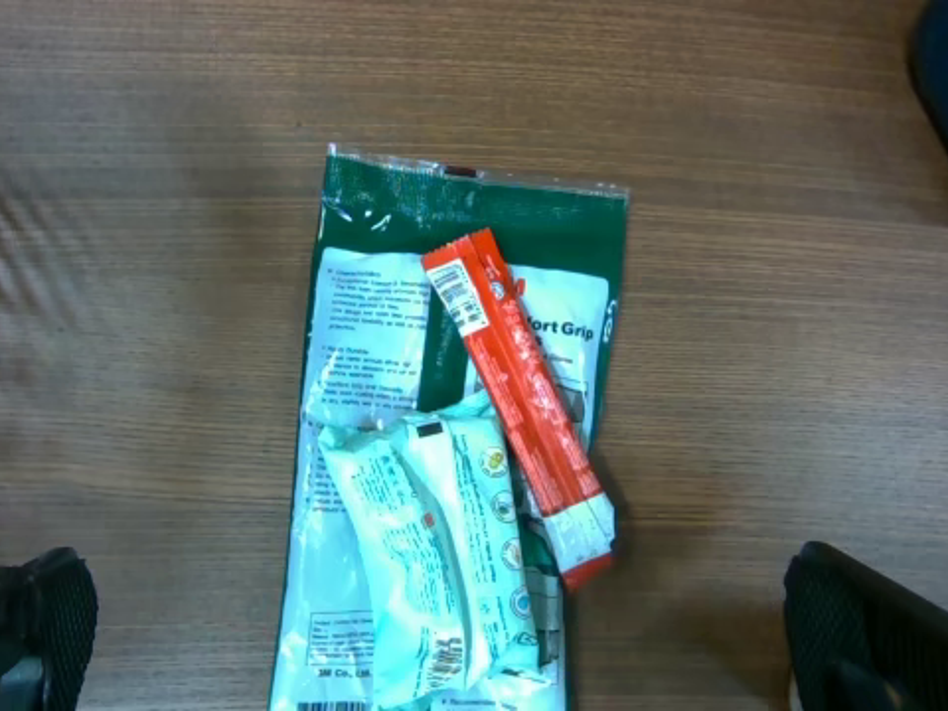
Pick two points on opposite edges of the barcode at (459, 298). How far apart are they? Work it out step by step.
Physical size ≈ 3.1 cm
Edges: (443, 265), (476, 331)
Size in the image = √((476 - 443)² + (331 - 265)²) = 74 px
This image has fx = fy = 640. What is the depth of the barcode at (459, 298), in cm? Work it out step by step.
Depth = focal length × physical size / size in the image = 640 × 3.1 / 74 = 26.8 cm
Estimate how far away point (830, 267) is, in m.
0.313
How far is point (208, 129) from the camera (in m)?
0.294
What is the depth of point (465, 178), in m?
0.292
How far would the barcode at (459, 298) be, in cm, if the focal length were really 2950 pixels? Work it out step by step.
Depth = focal length × physical size / size in the image = 2950 × 3.1 / 74 = 123.6 cm
